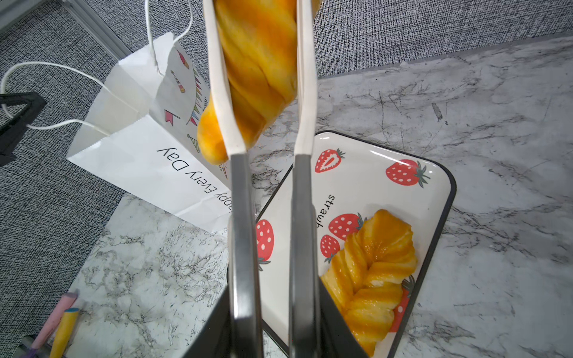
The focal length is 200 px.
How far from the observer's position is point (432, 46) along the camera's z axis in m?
0.47

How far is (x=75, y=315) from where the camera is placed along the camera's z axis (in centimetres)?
43.5

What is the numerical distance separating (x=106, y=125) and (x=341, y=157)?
1.308 feet

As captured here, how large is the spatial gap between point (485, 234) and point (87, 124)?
0.56 m

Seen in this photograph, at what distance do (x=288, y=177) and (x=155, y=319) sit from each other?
0.37 m

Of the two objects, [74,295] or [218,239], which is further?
[74,295]

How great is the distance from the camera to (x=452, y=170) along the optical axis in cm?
33.2

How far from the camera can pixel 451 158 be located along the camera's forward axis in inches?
13.46

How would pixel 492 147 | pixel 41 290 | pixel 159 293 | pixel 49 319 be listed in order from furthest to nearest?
pixel 41 290, pixel 49 319, pixel 159 293, pixel 492 147

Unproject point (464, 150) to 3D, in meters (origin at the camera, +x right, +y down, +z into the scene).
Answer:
(0.318, -0.034, 0.341)

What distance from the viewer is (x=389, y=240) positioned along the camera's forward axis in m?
0.28

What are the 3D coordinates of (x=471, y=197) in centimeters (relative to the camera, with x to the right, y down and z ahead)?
(29.7, 3.6, 30.5)

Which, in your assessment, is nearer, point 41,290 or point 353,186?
point 353,186

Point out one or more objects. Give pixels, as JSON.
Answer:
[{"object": "long golden loaf", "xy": [257, 62]}]

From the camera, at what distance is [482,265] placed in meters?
0.27

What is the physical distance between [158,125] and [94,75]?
63.4 cm

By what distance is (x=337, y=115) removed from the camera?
0.48 m

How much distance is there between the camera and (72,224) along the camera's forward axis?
0.57 meters
